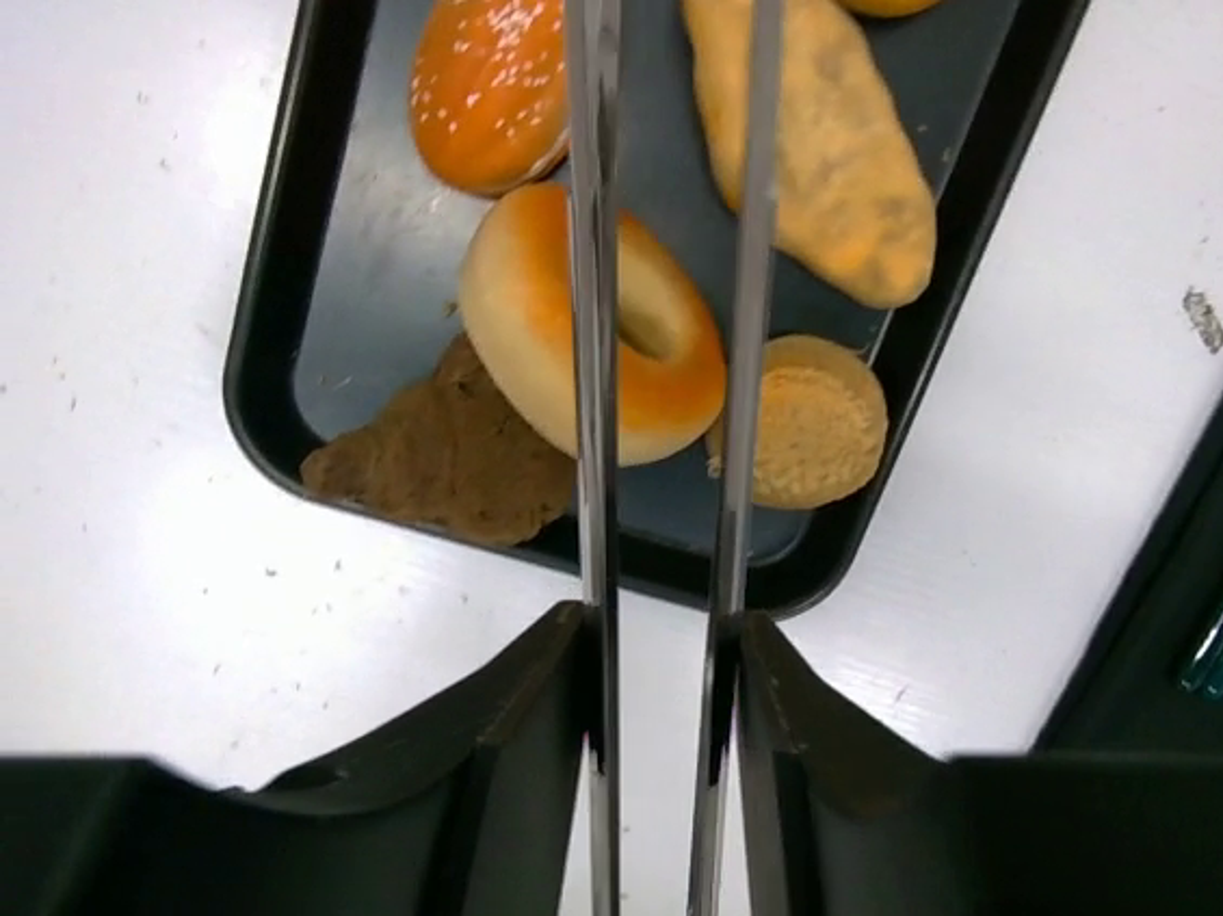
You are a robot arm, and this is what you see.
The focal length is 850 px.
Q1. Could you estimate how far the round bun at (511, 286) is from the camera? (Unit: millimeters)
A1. 249 millimeters

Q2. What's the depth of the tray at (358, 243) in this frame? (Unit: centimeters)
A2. 30.1 centimeters

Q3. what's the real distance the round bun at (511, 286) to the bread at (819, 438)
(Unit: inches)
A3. 4.7 inches

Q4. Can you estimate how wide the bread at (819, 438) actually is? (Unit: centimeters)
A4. 4.5 centimeters

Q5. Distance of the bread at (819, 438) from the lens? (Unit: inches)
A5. 12.0 inches

